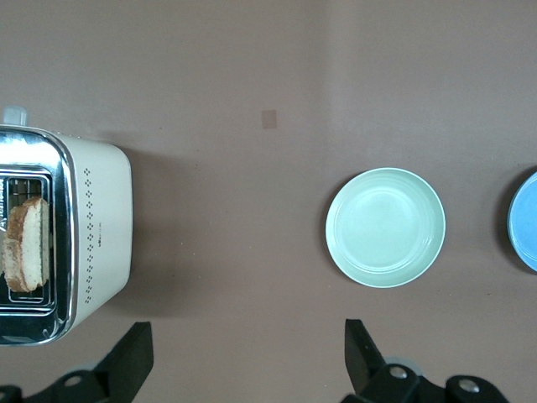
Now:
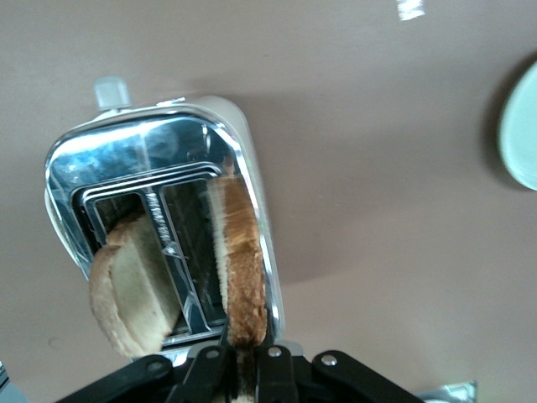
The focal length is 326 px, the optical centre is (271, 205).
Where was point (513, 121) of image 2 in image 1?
[339, 219]
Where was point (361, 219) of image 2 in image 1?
[213, 272]
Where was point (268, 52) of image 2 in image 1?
[162, 126]
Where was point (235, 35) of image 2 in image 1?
[142, 110]
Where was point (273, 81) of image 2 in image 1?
[162, 146]
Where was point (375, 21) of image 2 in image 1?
[242, 124]
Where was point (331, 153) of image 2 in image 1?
[196, 210]
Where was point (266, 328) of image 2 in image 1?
on the gripper
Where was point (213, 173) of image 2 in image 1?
[49, 179]
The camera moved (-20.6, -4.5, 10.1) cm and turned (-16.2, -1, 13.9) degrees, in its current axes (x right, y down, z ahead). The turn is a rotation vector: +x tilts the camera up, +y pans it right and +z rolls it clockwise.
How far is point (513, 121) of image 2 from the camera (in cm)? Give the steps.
Same point in image 1: (339, 219)
Lens distortion: small
With the camera's turn undone = (339, 219) rotated by (16.2, 1, -13.9) degrees = (337, 108)
Shift in x = 337 − 513 = -176 px
Pixels from centre = 337 − 271 = 66 px
Depth = (focal length × move right − pixels from centre × move ahead) / shift = (326 × (-20.6) − 66 × 10.1) / (-176) = (-6715.6 − 666.6) / (-176) = -7382.2 / (-176) = 41.9 cm
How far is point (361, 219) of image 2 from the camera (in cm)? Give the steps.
Same point in image 1: (213, 272)
Lens distortion: small
With the camera's turn undone = (213, 272) rotated by (16.2, 1, -13.9) degrees = (226, 191)
Shift in x = 226 − 361 = -135 px
Pixels from centre = 226 − 271 = -45 px
Depth = (focal length × move right − pixels from centre × move ahead) / shift = (326 × (-20.6) − (-45) × 10.1) / (-135) = (-6715.6 − (-454.5)) / (-135) = -6261.1 / (-135) = 46.4 cm
